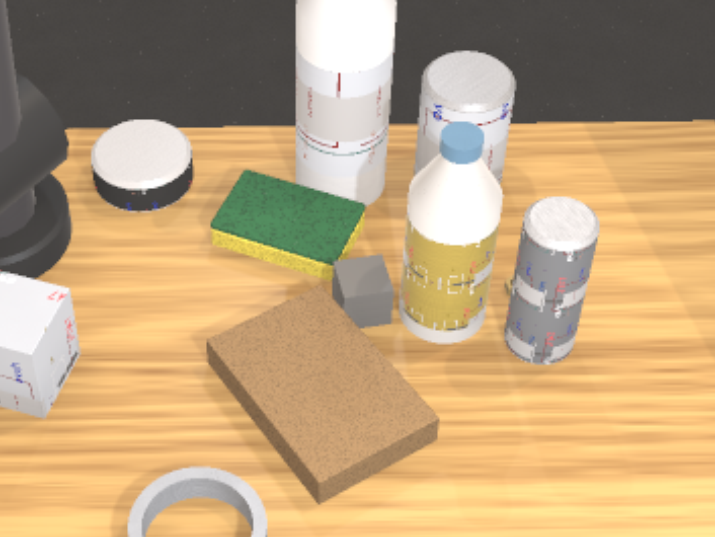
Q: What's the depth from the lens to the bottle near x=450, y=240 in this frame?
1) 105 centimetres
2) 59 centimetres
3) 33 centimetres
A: 1
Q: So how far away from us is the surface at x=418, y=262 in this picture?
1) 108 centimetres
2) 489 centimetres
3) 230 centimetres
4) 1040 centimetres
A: 1
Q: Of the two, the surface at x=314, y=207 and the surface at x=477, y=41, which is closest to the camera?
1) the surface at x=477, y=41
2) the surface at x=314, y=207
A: 2
